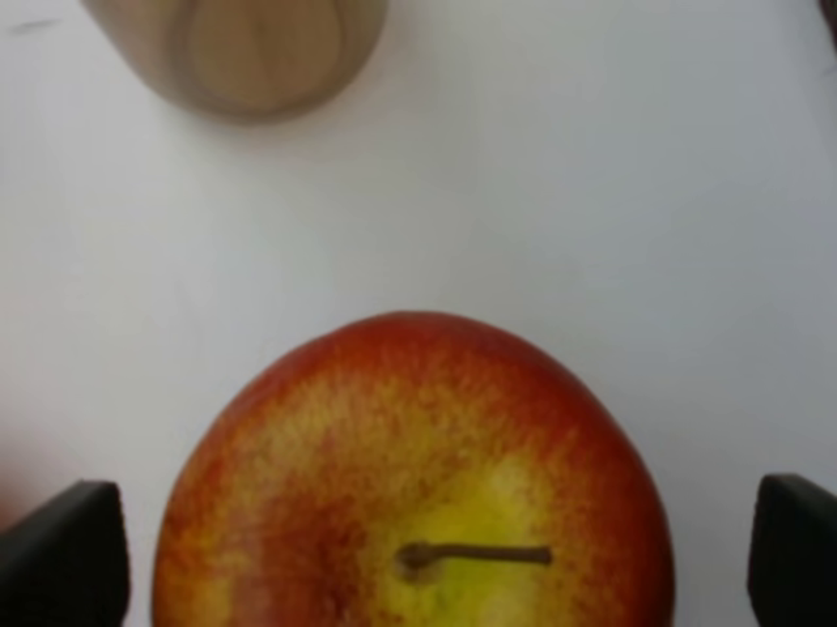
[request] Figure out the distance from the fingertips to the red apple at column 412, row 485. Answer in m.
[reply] around 0.019m
